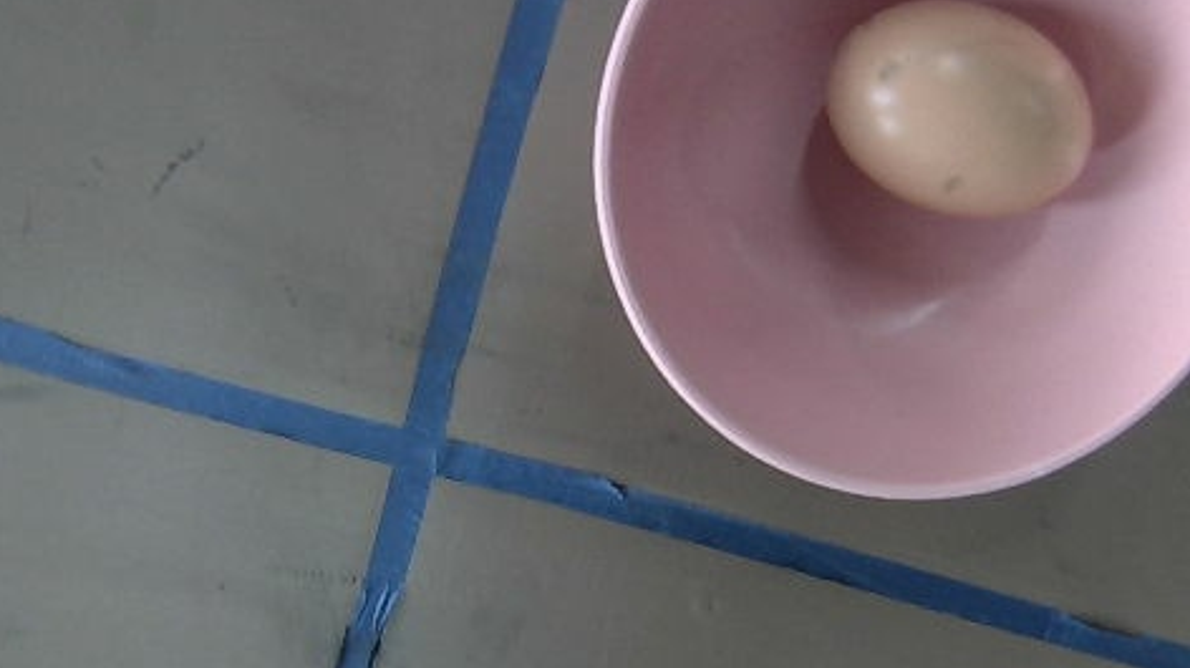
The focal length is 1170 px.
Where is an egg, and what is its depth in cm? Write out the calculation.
Location: (961, 112)
Endpoints: (828, 108), (1090, 108)
Size in pixels = 1090 - 828 = 262 px
Real size ~ 5.4 cm
Distance = focal length * real size / size in pixels = 1170 * 5.4 / 262 = 24.1 cm
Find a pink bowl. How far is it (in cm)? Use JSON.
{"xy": [883, 346], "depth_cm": 27.2}
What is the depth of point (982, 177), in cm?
24.2
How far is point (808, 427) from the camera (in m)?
0.245
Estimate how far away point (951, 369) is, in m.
0.265
